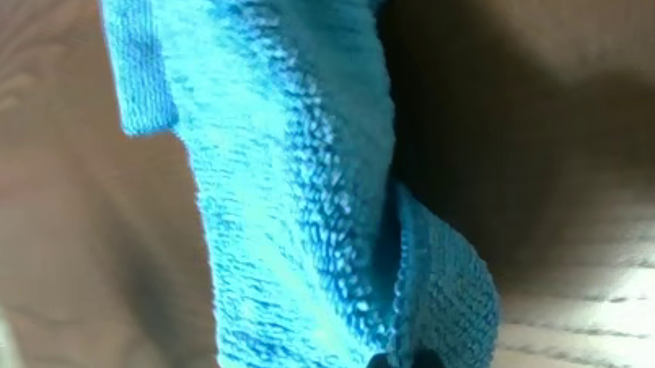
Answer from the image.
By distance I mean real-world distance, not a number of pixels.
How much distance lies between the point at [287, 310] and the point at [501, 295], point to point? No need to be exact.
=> 6 centimeters.
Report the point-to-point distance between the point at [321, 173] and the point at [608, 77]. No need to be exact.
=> 6 centimeters.
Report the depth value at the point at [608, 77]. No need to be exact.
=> 10 centimeters.
